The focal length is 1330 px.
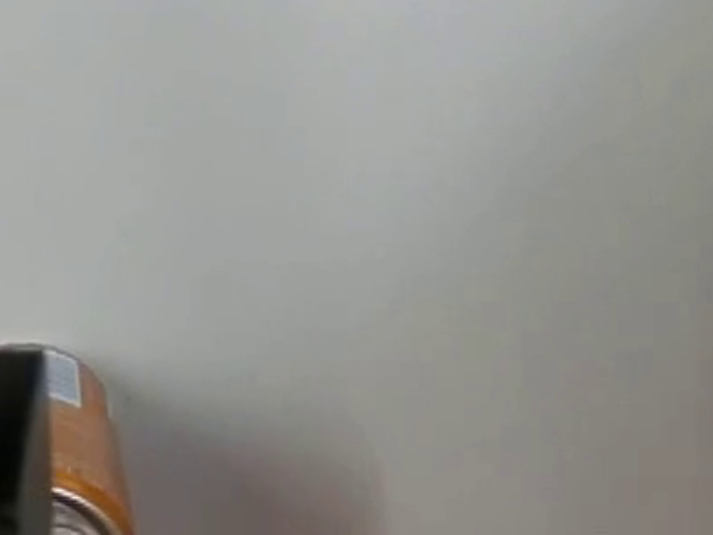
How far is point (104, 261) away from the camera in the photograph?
0.393 meters

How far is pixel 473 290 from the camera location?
0.424m

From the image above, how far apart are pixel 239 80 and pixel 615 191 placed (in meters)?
0.123

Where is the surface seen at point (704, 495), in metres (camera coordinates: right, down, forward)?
(0.112, 0.075, 0.462)

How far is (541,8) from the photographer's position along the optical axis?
0.407 meters

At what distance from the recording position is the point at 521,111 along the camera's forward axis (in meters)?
0.413

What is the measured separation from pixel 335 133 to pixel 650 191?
0.101 m

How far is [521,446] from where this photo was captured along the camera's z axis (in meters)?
0.441

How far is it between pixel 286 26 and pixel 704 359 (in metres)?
0.174

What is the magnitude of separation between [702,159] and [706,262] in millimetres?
33

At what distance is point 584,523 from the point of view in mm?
454

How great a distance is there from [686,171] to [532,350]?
0.072 meters

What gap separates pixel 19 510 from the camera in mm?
124

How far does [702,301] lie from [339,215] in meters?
0.122

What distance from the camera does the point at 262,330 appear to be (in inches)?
16.15

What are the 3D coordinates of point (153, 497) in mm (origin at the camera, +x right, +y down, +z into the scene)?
(-64, 73, 416)

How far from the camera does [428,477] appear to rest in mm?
436

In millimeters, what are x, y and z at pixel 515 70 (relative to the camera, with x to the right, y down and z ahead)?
(46, -59, 409)
